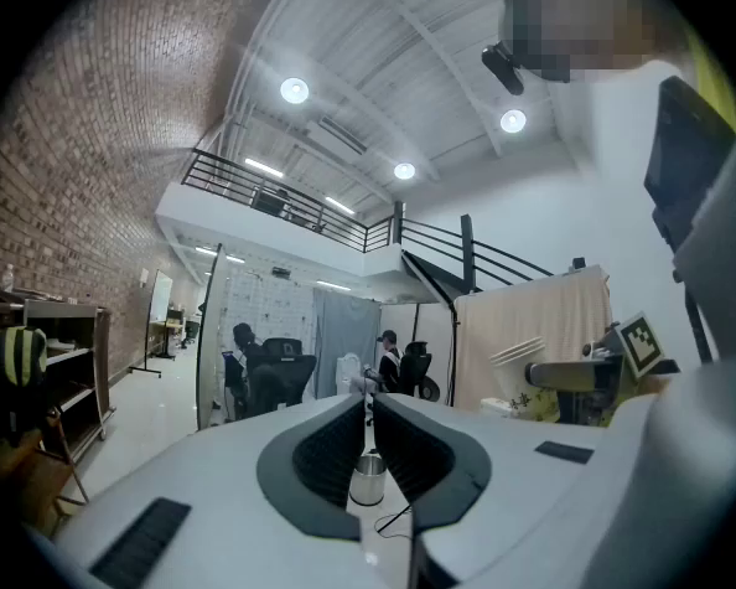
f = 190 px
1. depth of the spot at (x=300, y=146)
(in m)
Maybe 4.010 m.
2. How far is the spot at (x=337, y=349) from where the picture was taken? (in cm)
Looks like 297.6 cm.
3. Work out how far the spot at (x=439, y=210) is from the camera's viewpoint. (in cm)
Approximately 459.2 cm.
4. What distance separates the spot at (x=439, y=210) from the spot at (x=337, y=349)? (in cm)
My estimate is 429.2 cm.
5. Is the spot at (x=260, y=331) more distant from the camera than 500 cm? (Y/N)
N.
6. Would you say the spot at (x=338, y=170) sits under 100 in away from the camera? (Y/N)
N.
